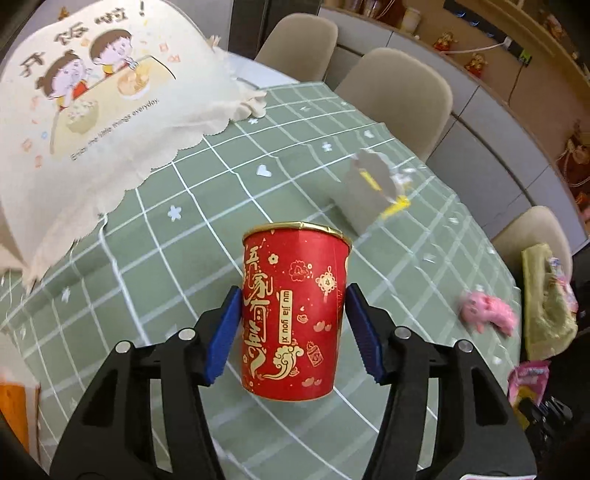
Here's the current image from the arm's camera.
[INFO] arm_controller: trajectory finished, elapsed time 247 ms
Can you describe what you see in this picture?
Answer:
A black gripper with blue pads is around a red and gold can on a table with a green checked tablecloth, with beige chairs and grey cabinets behind it.
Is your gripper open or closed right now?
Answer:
It is open, with its two fingers apart on either side of the can.
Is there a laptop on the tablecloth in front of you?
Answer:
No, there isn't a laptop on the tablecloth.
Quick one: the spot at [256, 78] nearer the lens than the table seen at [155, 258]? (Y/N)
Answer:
N.
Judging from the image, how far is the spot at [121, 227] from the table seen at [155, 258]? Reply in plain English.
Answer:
distance from the spot at [121, 227] to the table seen at [155, 258] is roughly 5.4 cm
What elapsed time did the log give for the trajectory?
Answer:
247 ms
